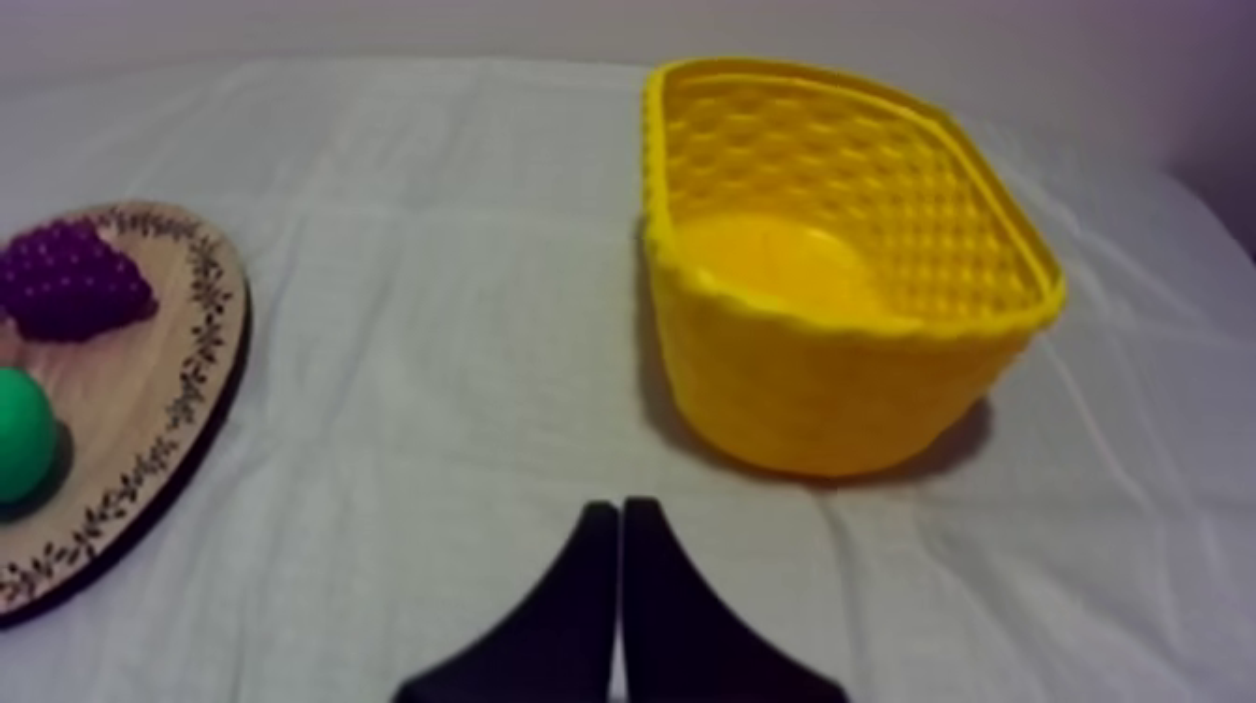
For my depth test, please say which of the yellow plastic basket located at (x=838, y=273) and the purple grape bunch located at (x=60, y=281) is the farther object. yellow plastic basket
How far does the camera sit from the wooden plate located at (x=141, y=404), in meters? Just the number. 0.28
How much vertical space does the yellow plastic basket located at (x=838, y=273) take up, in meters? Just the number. 0.10
